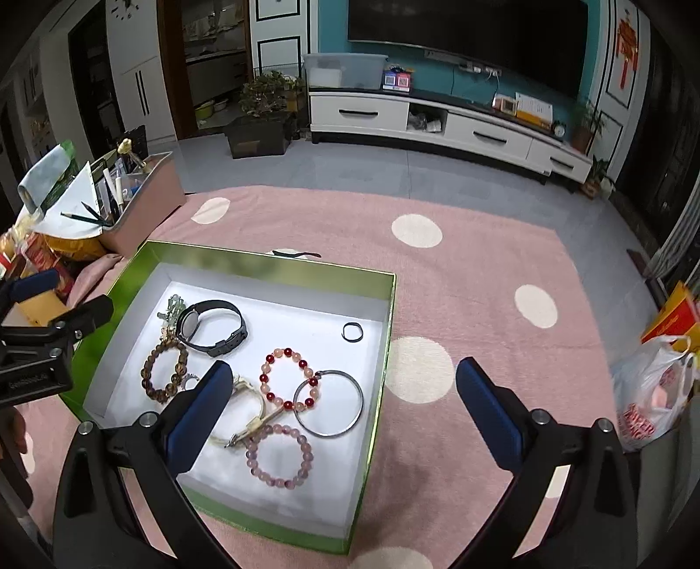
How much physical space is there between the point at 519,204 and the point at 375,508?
162.6 centimetres

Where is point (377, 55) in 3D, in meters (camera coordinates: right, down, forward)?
(0.174, -1.268, 1.087)

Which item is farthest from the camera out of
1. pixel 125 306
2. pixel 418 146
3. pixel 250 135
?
pixel 418 146

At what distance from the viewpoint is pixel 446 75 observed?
1314 mm

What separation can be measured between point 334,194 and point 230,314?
0.247 m

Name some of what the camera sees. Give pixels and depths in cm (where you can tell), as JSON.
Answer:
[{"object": "pink cloth", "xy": [481, 272], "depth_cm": 31.8}, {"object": "small dark ring", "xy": [352, 331]}, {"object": "watch", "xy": [215, 326], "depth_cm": 26.0}, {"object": "red bead bracelet", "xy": [289, 379]}, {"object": "pale clasp", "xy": [250, 427], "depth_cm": 18.3}, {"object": "steel bangle", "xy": [329, 403]}]

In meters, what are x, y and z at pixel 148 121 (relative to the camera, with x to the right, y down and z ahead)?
(-1.953, -1.610, 1.748)

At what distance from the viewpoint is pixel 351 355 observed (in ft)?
0.807

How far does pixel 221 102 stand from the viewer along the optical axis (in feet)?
8.050

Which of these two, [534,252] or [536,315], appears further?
[534,252]

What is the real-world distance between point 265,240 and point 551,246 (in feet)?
1.502

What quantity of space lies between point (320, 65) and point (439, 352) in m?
1.659

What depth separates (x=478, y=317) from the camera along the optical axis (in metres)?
0.274

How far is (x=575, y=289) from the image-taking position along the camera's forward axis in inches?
11.89

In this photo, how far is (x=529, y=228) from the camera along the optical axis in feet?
1.232

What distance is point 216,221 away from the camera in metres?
0.375

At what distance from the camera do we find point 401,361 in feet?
0.802

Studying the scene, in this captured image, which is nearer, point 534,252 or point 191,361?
point 191,361
